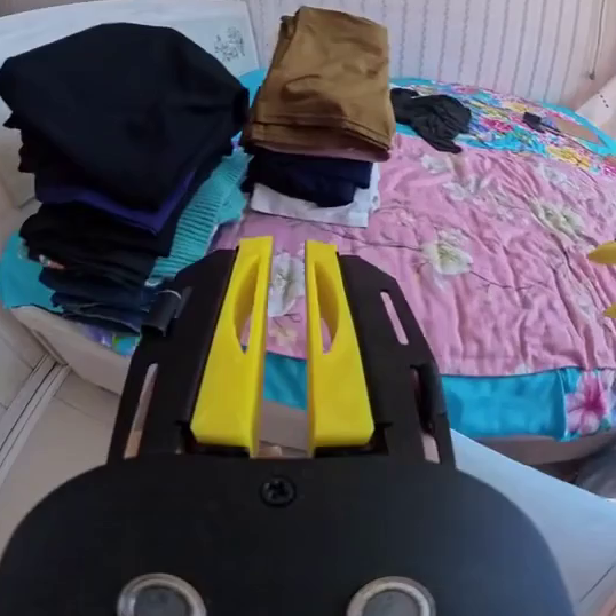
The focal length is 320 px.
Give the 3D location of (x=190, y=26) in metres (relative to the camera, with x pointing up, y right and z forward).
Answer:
(1.261, -0.540, 1.030)

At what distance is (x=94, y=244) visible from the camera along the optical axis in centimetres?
40.0

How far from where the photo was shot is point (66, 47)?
0.953 ft

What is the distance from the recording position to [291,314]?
53.0 cm

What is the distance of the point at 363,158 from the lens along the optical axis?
0.582 meters

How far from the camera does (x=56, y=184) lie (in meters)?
0.367

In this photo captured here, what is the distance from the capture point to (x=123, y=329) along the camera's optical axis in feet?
1.723

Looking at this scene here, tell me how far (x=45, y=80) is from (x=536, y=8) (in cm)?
270.3

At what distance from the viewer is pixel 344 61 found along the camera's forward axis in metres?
0.522

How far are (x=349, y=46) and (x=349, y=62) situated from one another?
0.055 m

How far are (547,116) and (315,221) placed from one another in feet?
6.051

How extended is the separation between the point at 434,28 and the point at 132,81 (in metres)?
2.213

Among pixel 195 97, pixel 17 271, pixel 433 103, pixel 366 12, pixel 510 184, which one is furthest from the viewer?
pixel 366 12

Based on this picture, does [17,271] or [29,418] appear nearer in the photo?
[17,271]

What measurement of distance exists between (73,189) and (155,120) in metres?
0.158

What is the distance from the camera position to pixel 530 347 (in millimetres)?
487

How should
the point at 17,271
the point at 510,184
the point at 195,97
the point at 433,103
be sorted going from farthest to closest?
the point at 433,103, the point at 510,184, the point at 17,271, the point at 195,97

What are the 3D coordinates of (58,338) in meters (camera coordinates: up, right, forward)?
(-0.102, -0.588, 0.637)

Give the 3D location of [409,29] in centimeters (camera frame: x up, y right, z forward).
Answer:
(181.7, 73.1, 155.9)

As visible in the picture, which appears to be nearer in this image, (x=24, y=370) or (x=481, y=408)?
(x=481, y=408)

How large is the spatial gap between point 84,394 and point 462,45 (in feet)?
9.543

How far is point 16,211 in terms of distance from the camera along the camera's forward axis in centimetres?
61.2

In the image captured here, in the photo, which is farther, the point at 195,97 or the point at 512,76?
the point at 512,76
